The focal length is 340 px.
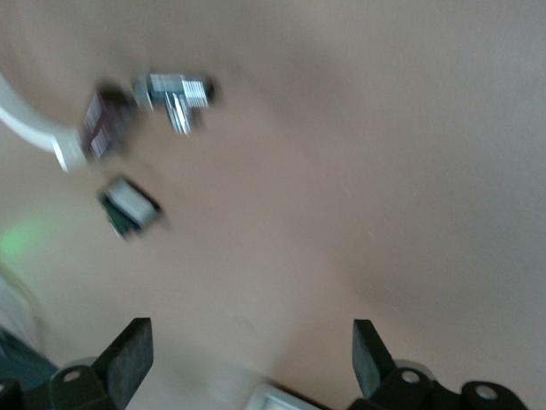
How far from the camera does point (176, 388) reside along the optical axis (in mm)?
540

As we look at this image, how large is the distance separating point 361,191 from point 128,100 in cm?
19.8

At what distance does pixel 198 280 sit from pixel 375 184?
224 millimetres

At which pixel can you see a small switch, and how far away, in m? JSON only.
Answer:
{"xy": [131, 206], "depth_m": 0.320}

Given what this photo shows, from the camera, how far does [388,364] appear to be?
114 millimetres

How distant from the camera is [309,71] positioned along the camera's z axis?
0.22 meters

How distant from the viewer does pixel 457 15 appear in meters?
0.18

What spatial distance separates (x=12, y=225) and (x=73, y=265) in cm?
9.2

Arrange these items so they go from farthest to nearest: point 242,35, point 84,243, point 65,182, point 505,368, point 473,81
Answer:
1. point 84,243
2. point 65,182
3. point 505,368
4. point 242,35
5. point 473,81

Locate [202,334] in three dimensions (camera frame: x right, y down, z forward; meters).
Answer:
(-0.089, 0.164, 0.431)

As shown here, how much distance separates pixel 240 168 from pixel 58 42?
0.18 meters

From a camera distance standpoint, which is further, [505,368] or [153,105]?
[505,368]

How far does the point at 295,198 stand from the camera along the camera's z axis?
10.98 inches

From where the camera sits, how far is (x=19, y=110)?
31.9 centimetres

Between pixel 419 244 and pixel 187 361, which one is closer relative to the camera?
pixel 419 244

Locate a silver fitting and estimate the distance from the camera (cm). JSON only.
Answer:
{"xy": [176, 94], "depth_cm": 24.2}

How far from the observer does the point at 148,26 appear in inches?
9.53

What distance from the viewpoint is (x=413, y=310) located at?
0.30 m

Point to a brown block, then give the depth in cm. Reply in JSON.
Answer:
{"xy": [104, 125], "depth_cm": 27.1}

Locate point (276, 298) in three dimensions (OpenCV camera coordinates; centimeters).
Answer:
(0.4, 9.6, 35.1)
